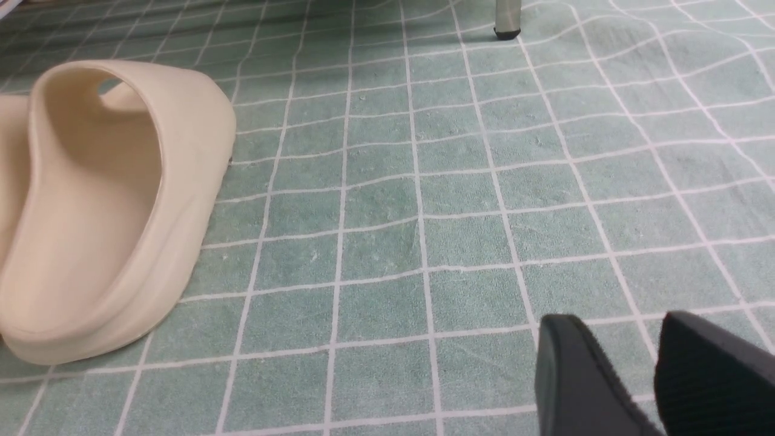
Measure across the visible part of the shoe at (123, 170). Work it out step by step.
Actual size ~ 16.5 cm
Opposite edges: (93, 355), (141, 62)
Apparent size = sqrt((141 - 93)**2 + (355 - 62)**2) = 297 px
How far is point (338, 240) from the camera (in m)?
0.323
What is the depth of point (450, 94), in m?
0.411
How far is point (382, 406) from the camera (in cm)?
24.3
